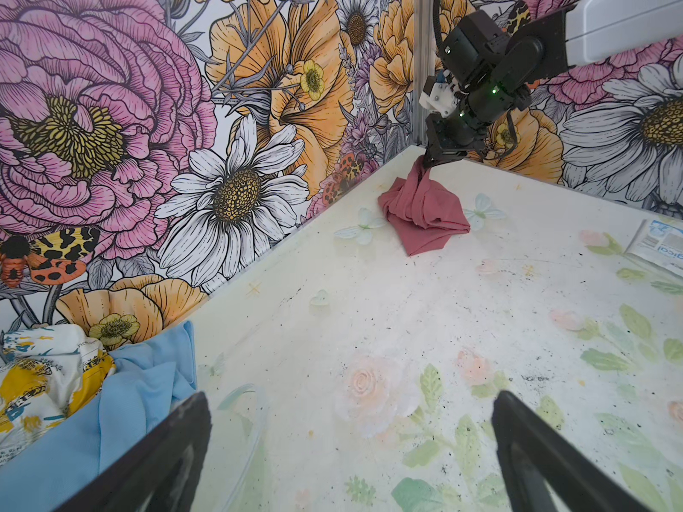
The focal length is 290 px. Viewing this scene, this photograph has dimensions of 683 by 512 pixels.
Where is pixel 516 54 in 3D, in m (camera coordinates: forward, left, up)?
(0.320, -0.205, 0.220)

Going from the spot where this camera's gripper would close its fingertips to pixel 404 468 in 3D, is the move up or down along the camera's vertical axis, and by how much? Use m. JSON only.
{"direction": "down", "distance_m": 0.179}

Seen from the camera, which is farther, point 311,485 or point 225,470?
point 225,470

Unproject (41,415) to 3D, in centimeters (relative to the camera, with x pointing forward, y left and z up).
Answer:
(35.9, 35.1, -17.5)

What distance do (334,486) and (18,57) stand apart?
55.8 centimetres

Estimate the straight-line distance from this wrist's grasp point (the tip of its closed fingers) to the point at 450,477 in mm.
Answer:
311

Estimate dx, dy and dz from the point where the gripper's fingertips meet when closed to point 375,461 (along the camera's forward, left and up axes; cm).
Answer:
(24.8, -3.8, -17.7)

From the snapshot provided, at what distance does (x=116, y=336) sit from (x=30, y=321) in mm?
108

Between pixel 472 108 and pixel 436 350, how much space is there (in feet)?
1.101

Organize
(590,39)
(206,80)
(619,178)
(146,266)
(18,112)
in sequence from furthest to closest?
(619,178) → (146,266) → (206,80) → (18,112) → (590,39)

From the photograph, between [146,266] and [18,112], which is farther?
[146,266]

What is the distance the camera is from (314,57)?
0.538 metres

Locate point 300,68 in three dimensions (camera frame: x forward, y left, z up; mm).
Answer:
(527, 75, 326)

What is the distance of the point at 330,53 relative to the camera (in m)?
0.557

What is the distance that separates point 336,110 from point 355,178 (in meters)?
0.177

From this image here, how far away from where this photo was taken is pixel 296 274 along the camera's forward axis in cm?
56.4

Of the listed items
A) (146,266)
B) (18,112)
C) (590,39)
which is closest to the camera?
(590,39)

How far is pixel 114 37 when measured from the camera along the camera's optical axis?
356mm

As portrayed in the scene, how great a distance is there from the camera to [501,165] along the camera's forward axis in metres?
0.746

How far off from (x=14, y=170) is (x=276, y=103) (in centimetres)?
35.8

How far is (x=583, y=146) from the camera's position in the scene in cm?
58.9

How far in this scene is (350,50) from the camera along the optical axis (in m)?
0.585

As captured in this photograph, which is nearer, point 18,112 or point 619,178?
point 18,112

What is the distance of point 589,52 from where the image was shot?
0.285 m

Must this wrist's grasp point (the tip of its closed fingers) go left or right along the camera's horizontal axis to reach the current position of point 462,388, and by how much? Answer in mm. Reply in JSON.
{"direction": "right", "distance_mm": 157}

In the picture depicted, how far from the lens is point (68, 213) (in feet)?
1.300

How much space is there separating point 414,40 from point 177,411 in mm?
852
